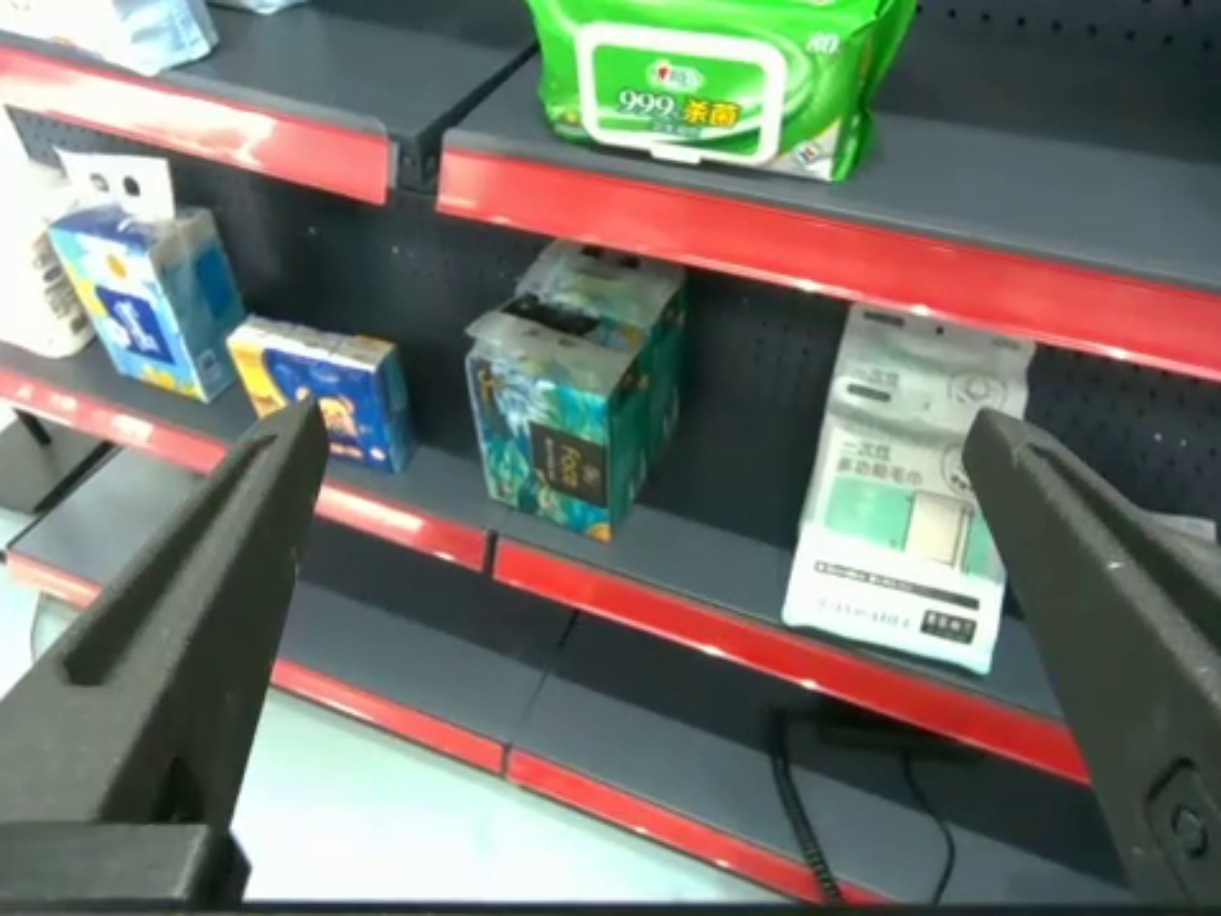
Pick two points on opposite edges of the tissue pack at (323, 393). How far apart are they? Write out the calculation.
True size ≈ 19.0 cm
Edge pixels: (242, 378), (405, 409)
Size in the image = √((405 − 242)² + (409 − 378)²) = 166 px
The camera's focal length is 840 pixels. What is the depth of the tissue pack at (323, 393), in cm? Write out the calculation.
Depth = focal length × true size ÷ size in the image = 840 × 19.0 ÷ 166 = 96.1 cm
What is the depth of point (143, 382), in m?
1.114
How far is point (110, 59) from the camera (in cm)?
61.3
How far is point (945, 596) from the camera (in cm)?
72.1
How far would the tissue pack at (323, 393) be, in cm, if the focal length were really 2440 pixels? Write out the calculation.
Depth = focal length × true size ÷ size in the image = 2440 × 19.0 ÷ 166 = 279.3 cm
